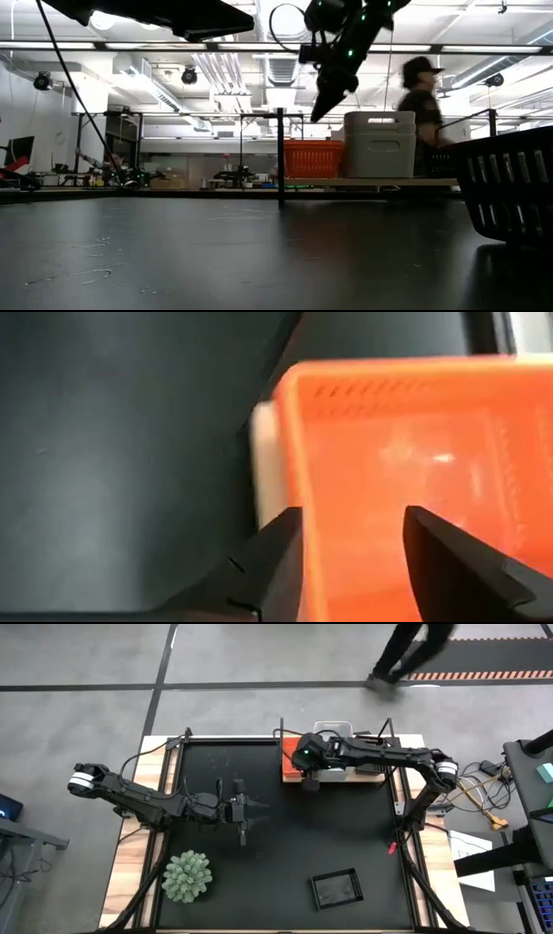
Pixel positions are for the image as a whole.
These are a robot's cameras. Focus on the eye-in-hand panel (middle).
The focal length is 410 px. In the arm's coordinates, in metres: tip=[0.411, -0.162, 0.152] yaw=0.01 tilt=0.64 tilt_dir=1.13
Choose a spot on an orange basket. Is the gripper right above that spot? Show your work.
Orange basket: at (447, 492)
Going straight down, the gripper lands at: (268, 540)
Error right in the image ~ 0.098 m
Error up in the image ~ 0.028 m
Image right, in the arm's axes = (cos(yaw), sin(yaw)) = (cos(0.01), sin(0.01)) = (1.000, 0.010)
Image up, in the arm's axes = (-sin(yaw), cos(yaw)) = (-0.010, 1.000)
Move = error right * image right + error up * image up = 0.098 * (1.000, 0.010) + 0.028 * (-0.010, 1.000) = (0.098, 0.029) m
Goal = tip + move = (0.411, -0.162) + (0.098, 0.029) = (0.509, -0.133) m
Length of the move = sqrt(0.098**2 + 0.029**2) = 0.102 m
Lined up (within 0.02 m)? 0.102 >= 0.02, so no
